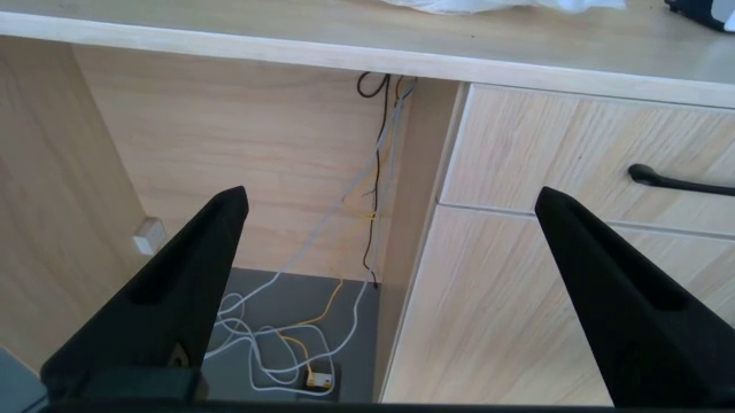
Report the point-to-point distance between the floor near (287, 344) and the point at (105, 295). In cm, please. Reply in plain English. In the real scene, the floor near (287, 344) and the point at (105, 295) are separated by 52.4 cm, point to point.
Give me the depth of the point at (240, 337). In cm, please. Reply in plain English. In camera coordinates, the point at (240, 337) has a depth of 114.8 cm.
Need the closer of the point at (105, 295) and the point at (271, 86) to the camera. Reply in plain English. Weighing the point at (105, 295) against the point at (271, 86) for camera distance, the nearer is the point at (271, 86).
